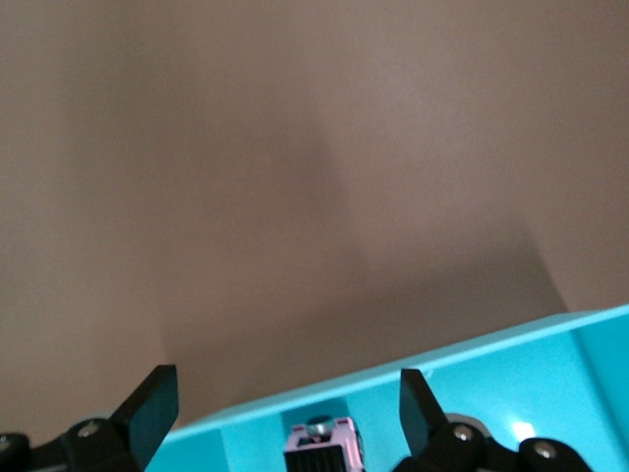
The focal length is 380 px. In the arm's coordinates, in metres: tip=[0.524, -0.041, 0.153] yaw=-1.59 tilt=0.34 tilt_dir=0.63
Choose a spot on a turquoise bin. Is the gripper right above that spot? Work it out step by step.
Turquoise bin: pixel (548, 378)
Going straight down, the gripper lands at: (342, 337)
Error right in the picture ≈ 0.154 m
Error up in the picture ≈ -0.029 m
Picture right, in the arm's axes = (cos(yaw), sin(yaw)) = (cos(-1.59), sin(-1.59)) = (-0.019, -1.000)
Picture up, in the arm's axes = (-sin(yaw), cos(yaw)) = (1.000, -0.019)
Move = error right × picture right + error up × picture up = 0.154 × (-0.019, -1.000) + (-0.029) × (1.000, -0.019) = (-0.032, -0.153) m
Goal = tip + move = (0.524, -0.041) + (-0.032, -0.153) = (0.492, -0.194) m
Length of the move = √((-0.032)² + (-0.153)²) = 0.156 m
Lined up (within 0.02 m)? 0.156 ≥ 0.02, so no
